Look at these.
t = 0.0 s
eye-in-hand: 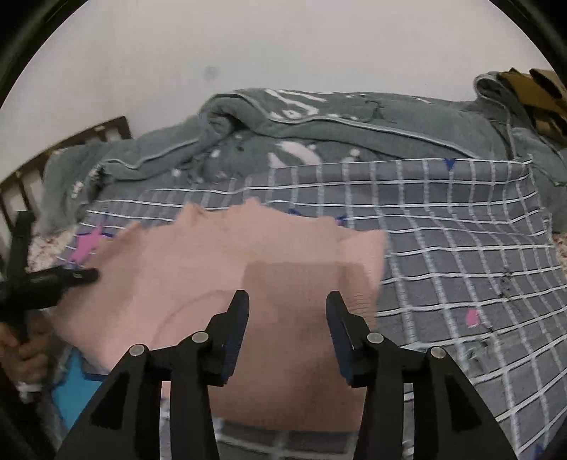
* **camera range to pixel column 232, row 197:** 37.7cm
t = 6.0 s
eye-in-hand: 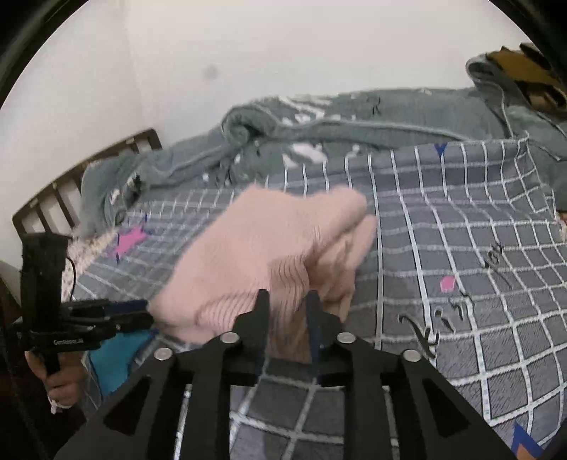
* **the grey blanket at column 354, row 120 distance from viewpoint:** 36.9cm
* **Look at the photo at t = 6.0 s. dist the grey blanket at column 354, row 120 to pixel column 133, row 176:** 65.7cm
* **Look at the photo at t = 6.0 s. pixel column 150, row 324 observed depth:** 17.3cm
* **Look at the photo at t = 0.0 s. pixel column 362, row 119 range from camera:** 33.3cm
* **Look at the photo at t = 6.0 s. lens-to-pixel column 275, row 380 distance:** 13.8cm
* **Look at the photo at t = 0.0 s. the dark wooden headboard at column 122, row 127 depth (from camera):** 82.1cm
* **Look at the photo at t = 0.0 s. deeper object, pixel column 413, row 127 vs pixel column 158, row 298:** Pixel column 413, row 127
